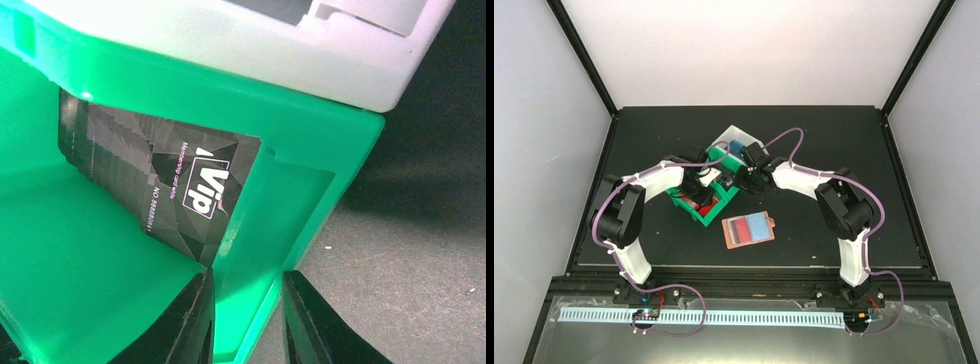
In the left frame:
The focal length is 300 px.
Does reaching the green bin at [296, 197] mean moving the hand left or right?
right
